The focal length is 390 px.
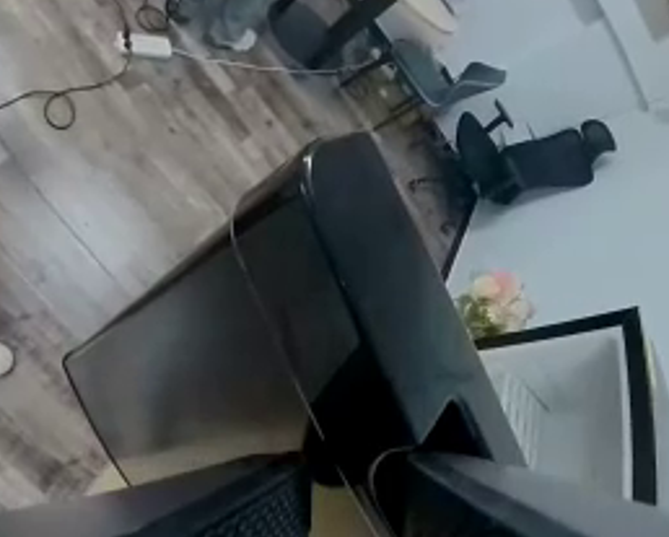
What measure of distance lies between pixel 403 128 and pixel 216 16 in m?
1.479

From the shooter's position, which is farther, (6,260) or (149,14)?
(149,14)

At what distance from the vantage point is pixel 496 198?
7.741 ft

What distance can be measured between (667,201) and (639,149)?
0.681m

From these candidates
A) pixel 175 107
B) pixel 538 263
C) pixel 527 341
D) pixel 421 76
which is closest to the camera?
pixel 527 341

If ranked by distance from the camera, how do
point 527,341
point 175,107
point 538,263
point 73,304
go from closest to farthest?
point 527,341
point 73,304
point 175,107
point 538,263

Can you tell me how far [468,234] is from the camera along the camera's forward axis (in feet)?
8.612

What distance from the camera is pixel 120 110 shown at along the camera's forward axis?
129.9 centimetres

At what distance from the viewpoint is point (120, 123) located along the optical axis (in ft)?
4.232

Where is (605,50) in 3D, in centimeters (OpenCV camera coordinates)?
(172.6, -139.7, 199.6)

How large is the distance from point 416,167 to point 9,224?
2285mm

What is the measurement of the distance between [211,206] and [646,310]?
5.547 ft

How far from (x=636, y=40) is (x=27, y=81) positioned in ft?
10.223

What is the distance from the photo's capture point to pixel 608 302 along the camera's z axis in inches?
53.64

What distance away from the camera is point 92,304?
1.097m

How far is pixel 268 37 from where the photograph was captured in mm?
1937

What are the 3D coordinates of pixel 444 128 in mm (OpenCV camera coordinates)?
(842, -1077, 2842)

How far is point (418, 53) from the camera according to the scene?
224.7cm

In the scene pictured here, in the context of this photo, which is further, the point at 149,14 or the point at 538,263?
the point at 538,263

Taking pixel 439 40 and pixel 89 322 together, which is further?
pixel 439 40

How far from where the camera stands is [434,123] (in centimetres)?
285.3

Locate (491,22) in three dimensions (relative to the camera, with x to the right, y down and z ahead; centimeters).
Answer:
(104.0, -165.4, 225.1)

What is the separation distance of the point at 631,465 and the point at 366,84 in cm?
259.4
